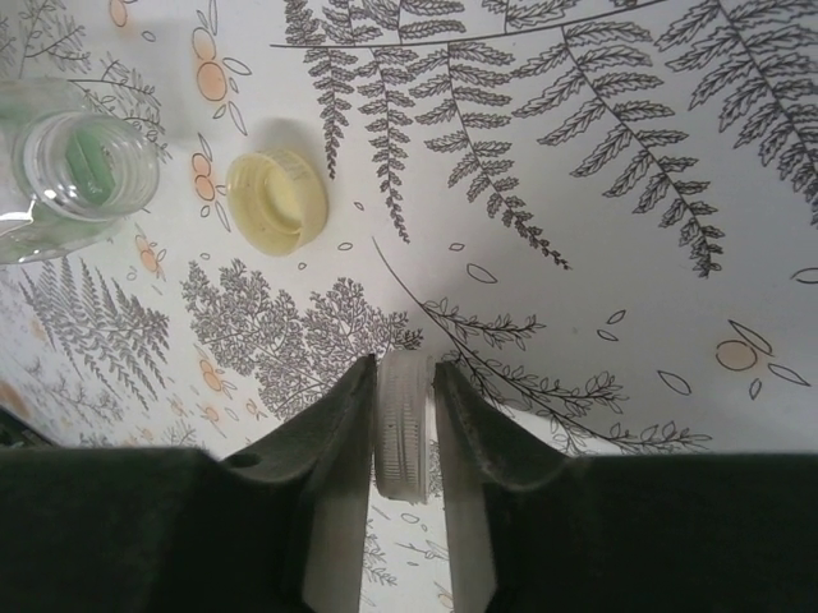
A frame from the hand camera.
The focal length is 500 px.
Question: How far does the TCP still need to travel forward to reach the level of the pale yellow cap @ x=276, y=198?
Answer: 1.7 in

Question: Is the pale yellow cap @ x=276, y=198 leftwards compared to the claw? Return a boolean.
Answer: True

